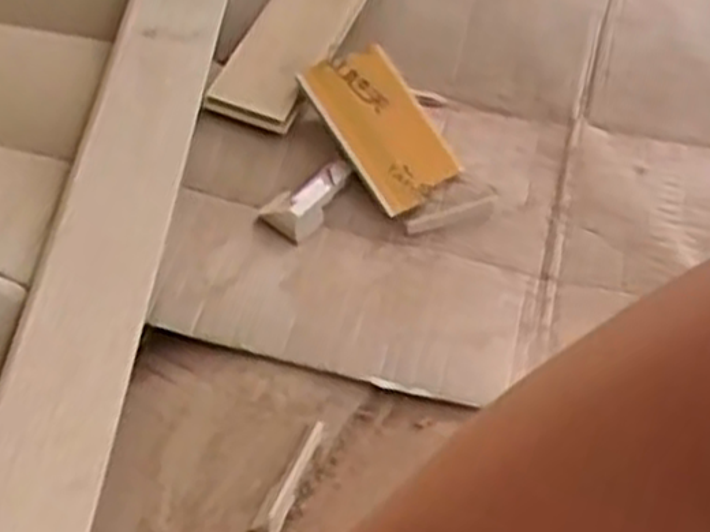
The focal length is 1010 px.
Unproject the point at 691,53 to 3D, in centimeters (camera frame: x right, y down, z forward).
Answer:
(24.3, -15.3, 71.8)

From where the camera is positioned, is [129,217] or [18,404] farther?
[129,217]

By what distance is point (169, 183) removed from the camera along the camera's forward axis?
2.072 feet

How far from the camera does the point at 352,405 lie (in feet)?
1.900

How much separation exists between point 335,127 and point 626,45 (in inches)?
9.09

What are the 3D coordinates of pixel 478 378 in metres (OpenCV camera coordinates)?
(0.071, 0.065, 0.580)

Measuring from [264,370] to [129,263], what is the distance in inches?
3.99

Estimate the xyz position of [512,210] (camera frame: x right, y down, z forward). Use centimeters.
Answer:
(10.3, -3.6, 65.1)

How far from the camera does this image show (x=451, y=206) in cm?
64.9

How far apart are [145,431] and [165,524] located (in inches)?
2.11

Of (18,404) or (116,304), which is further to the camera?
(116,304)

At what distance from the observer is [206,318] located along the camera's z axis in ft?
1.932

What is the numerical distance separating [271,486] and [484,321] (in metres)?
0.160

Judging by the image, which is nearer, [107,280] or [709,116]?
[107,280]

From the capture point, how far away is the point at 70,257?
588 millimetres

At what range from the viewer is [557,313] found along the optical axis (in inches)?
24.18

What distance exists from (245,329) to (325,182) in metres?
0.114

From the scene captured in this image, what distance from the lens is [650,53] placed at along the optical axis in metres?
0.719

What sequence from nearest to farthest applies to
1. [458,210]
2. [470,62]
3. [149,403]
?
[149,403] → [458,210] → [470,62]

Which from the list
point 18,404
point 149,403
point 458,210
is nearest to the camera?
point 18,404

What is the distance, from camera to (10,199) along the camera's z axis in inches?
24.19

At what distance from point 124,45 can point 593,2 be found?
0.339m

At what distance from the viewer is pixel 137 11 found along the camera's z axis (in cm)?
70.6
